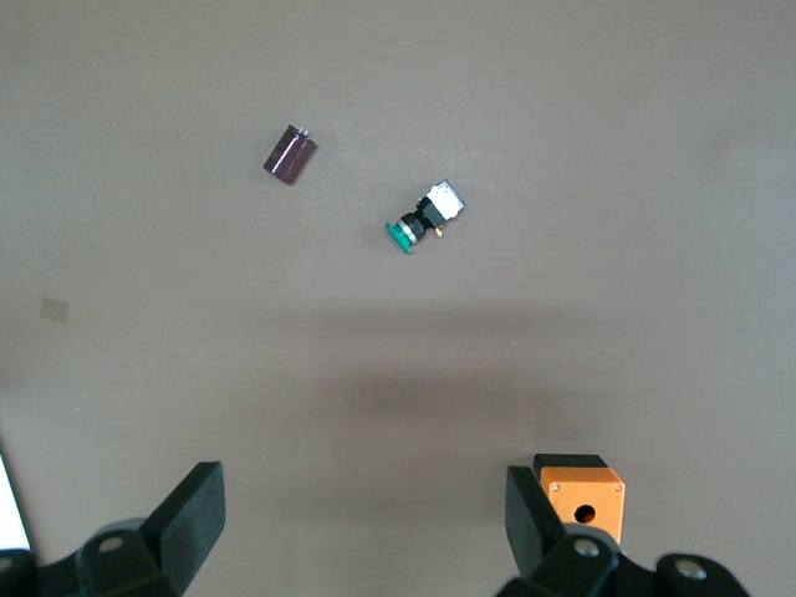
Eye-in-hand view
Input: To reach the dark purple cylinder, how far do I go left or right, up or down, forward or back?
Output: left 9.8 centimeters, up 16.7 centimeters, forward 33.7 centimeters
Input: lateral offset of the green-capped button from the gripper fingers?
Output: right 3.7 centimeters
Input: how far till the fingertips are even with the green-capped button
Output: approximately 34.0 centimeters
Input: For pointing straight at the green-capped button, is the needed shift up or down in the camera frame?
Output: up
